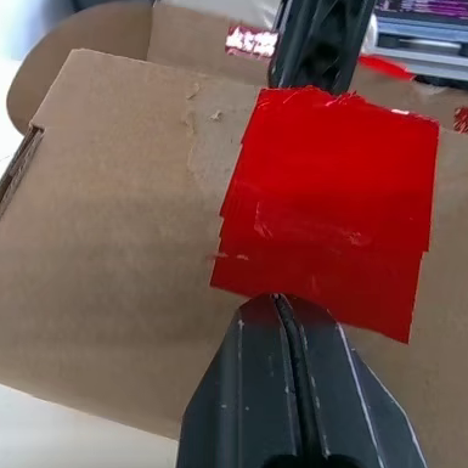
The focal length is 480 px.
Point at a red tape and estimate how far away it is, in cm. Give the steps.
Pixel: (328, 207)
Opposite edges: (232, 175), (430, 233)
Size in pixels = √((430 − 232)² + (233 − 175)²) = 206 px
Real size ≈ 4.7 cm
Depth = focal length × real size ÷ size in pixels = 480 × 4.7 ÷ 206 = 11.0 cm
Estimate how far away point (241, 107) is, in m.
0.119
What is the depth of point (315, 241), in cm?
10.3
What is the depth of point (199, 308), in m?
0.104
